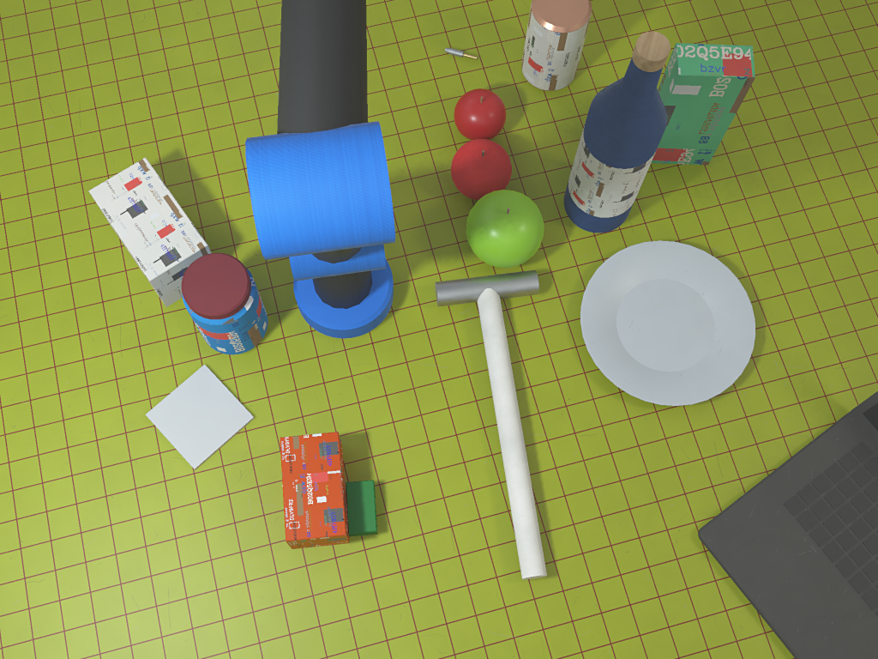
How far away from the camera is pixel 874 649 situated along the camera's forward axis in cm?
102.0

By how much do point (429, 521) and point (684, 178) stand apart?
490mm

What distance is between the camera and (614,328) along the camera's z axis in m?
1.134

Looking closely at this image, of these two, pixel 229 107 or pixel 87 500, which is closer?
pixel 87 500

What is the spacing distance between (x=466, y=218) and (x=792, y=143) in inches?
15.53

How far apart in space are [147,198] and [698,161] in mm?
615

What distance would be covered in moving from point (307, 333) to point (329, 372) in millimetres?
51

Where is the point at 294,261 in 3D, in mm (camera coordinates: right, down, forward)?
(-133, -63, 964)

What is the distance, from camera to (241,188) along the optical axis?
1.188 metres

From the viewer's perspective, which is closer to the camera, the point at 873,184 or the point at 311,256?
the point at 311,256

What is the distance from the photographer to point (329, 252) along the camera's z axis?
32.97 inches

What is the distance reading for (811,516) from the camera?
106.2 cm

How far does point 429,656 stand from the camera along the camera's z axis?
102.1cm

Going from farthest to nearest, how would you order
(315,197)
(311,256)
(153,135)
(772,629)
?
(153,135) > (772,629) > (311,256) > (315,197)

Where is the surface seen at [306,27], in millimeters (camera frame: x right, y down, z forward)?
(-91, -208, 724)

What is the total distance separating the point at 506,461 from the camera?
1.067 metres

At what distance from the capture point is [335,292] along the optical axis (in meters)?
1.060
